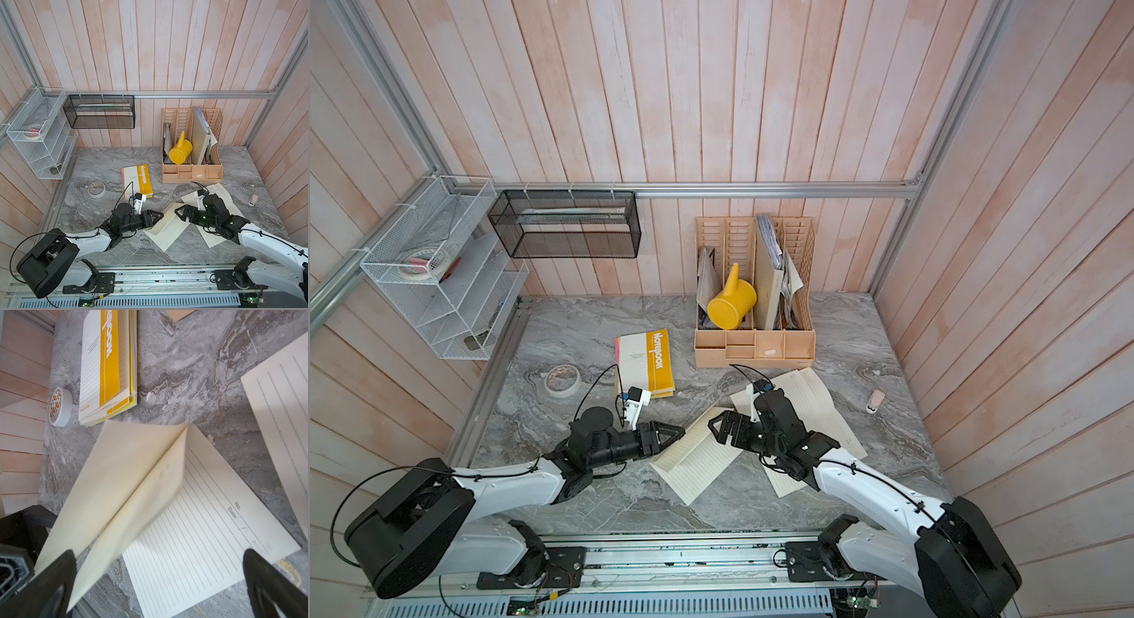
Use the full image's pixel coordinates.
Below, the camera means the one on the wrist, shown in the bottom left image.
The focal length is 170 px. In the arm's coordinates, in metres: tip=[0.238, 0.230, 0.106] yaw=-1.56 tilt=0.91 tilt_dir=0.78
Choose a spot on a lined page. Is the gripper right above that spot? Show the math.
Lined page: at (203, 524)
Spot straight below the gripper: (228, 530)
Gap right in the picture ≈ -0.025 m
Gap up in the picture ≈ 0.002 m
Picture right, in the arm's axes = (cos(yaw), sin(yaw)) = (cos(-1.56), sin(-1.56)) = (0.011, -1.000)
Picture up, in the arm's axes = (-sin(yaw), cos(yaw)) = (1.000, 0.011)
Move = gap right × picture right + gap up × picture up = -0.025 × (0.011, -1.000) + 0.002 × (1.000, 0.011) = (0.002, 0.025) m
Target = tip + move = (0.238, 0.230) + (0.002, 0.025) = (0.240, 0.255) m
Length of the move = √(0.002² + 0.025²) = 0.025 m
Lined up (within 0.02 m)? 0.025 ≥ 0.02, so no
